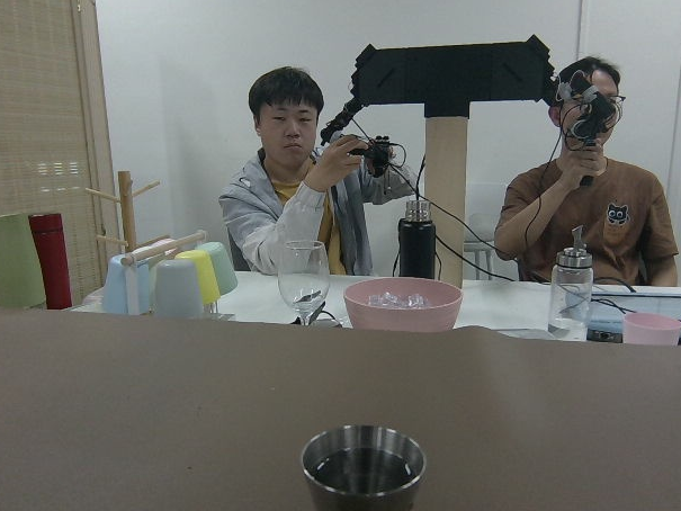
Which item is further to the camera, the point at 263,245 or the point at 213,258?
the point at 263,245

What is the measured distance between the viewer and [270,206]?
58.90 inches

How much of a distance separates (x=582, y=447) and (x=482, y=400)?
97 mm

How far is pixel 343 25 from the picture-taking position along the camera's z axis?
244.3cm

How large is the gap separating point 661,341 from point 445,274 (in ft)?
1.83

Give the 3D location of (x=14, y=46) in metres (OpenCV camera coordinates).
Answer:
(-0.968, -0.620, 1.563)

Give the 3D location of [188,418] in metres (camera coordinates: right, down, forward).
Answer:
(-0.132, 0.141, 0.454)

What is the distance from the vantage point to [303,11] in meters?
2.46

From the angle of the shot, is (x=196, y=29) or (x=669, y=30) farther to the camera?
(x=196, y=29)

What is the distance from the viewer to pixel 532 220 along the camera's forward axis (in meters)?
1.44

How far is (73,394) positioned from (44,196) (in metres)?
1.42

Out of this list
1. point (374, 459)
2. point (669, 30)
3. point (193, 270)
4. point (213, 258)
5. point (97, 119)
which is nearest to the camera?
point (374, 459)

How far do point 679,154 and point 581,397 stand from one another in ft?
7.32

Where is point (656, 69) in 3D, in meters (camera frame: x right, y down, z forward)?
(1.351, -0.797, 2.220)

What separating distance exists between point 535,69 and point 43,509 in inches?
44.43

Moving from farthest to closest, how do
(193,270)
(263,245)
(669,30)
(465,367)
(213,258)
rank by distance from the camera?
(669,30)
(263,245)
(213,258)
(193,270)
(465,367)

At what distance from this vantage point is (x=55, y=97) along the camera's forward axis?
1.72 meters

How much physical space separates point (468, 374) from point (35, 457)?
388 mm

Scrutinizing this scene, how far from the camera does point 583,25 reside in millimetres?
2249

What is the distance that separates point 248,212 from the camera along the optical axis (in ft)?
4.86

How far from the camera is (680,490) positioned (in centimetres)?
34.7

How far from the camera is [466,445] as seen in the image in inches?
15.96

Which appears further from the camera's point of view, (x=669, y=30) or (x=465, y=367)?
(x=669, y=30)
